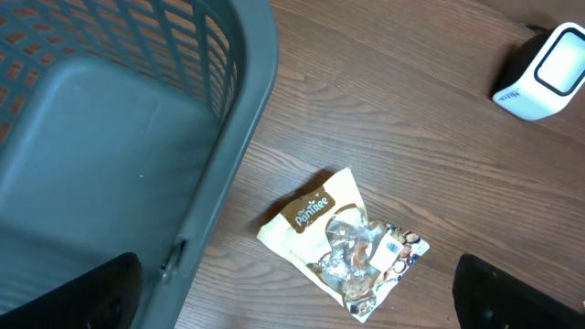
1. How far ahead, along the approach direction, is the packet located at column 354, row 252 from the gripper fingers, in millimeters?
approx. 249 millimeters
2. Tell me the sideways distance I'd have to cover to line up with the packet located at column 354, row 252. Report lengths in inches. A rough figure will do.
right: 3 inches
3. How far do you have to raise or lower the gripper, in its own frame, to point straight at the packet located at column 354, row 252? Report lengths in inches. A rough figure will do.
down: 9 inches
